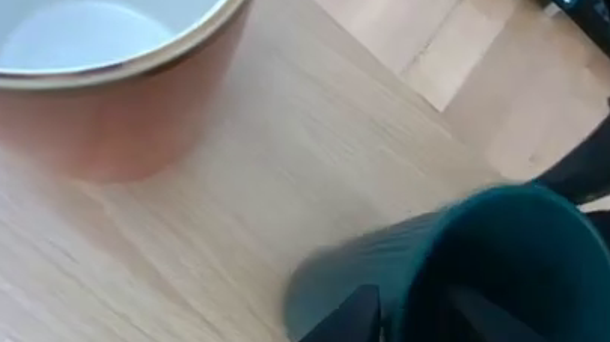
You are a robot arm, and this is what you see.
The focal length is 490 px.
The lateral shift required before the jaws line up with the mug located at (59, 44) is 13.3 cm left.
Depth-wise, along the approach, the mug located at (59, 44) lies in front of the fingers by 10.8 cm.
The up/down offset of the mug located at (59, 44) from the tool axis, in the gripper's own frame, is 5.7 cm up.
